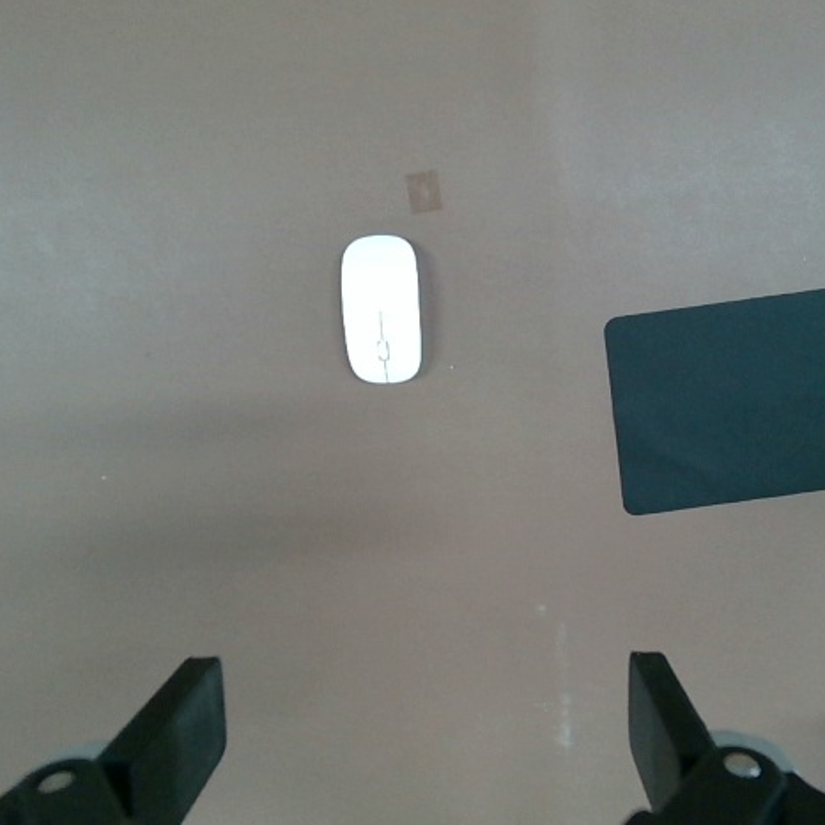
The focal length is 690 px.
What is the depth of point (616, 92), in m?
0.507
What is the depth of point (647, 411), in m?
0.550
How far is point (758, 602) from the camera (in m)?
0.579
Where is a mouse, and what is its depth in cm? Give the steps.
Pixel: (379, 262)
Endpoints: (381, 234), (381, 383)
Apparent size = 383 - 234 = 149 px
Physical size ≈ 11.4 cm
Distance from the camera = focal length * physical size / apparent size = 690 * 11.4 / 149 = 52.8 cm
